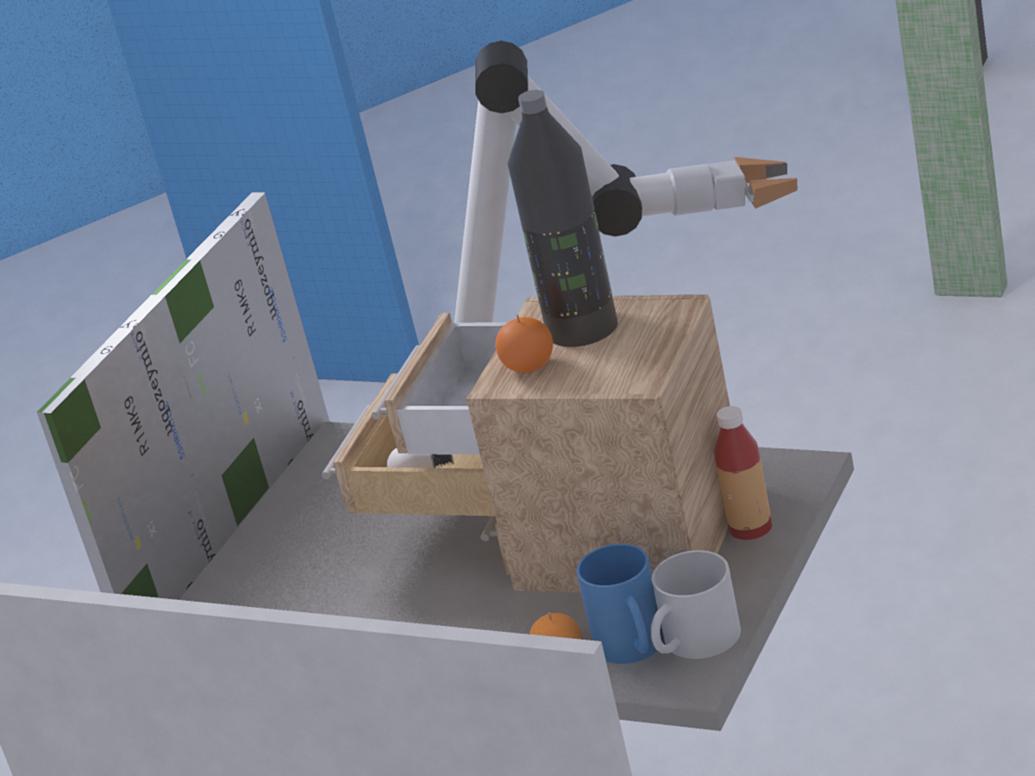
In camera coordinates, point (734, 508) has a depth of 3.01m.
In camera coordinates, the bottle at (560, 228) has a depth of 2.87m.
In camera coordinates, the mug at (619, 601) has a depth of 2.82m.
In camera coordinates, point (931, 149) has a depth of 4.67m.
